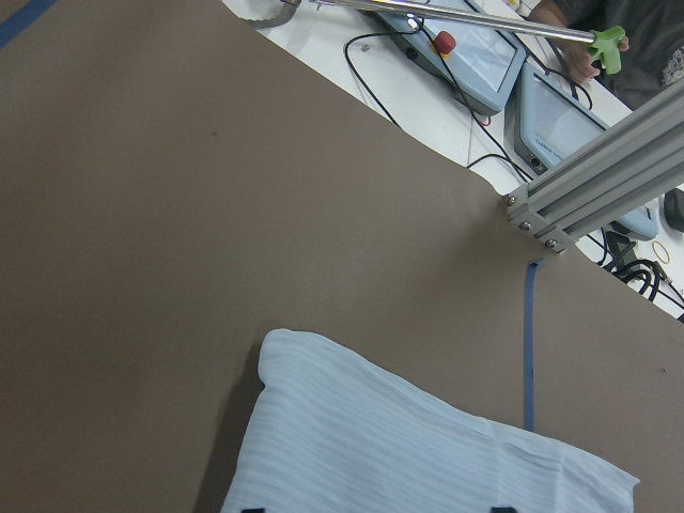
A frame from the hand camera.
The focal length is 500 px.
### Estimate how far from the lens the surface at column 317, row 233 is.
32.3 centimeters

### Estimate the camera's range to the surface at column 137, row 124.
28.7 centimeters

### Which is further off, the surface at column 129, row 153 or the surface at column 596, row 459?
the surface at column 596, row 459

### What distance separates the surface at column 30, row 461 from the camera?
19.3 centimeters

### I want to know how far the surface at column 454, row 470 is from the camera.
29.6 centimeters

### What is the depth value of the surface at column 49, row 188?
24.4 centimeters

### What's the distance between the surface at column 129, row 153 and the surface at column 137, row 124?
2.2 centimeters

